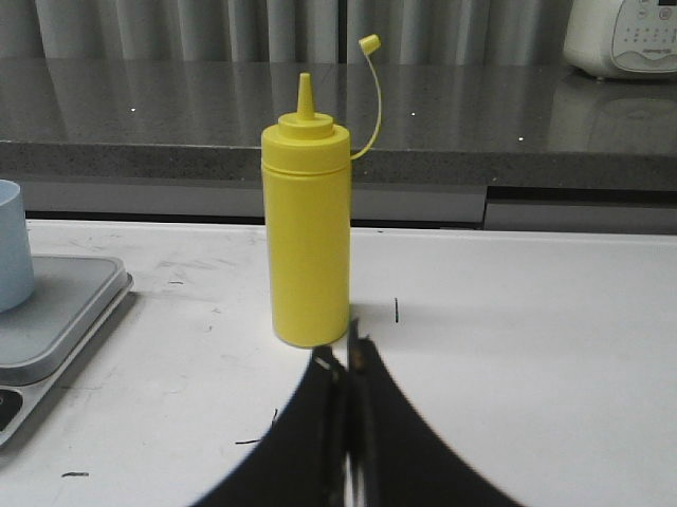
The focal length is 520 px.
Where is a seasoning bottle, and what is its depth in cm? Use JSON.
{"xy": [308, 246], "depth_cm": 36.0}
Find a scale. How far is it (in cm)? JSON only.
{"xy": [53, 318], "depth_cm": 38.2}
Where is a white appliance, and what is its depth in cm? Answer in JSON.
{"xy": [624, 36], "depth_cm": 82.6}
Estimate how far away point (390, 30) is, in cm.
102.8
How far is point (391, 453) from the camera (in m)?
0.072
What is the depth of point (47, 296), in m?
0.406
